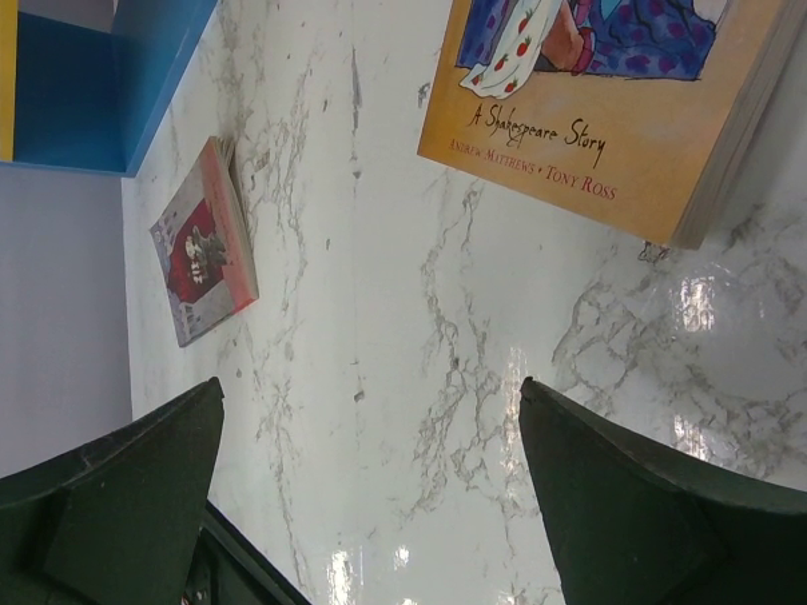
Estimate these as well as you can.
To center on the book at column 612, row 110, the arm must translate right.
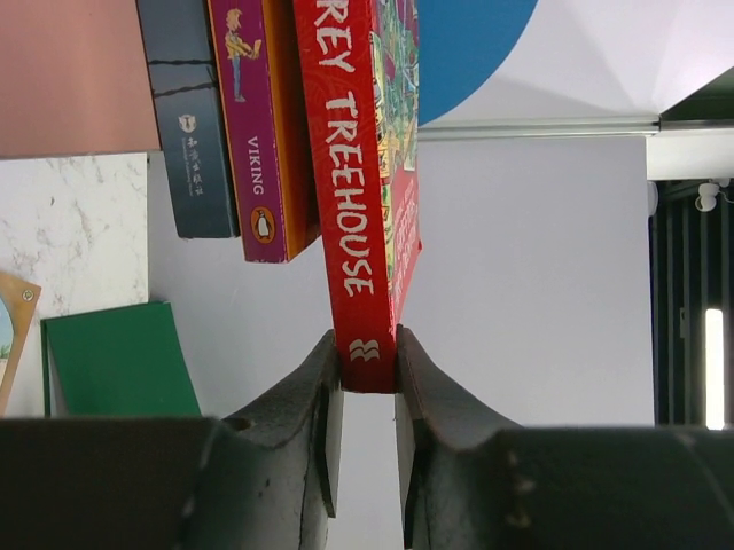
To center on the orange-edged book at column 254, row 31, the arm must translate left.
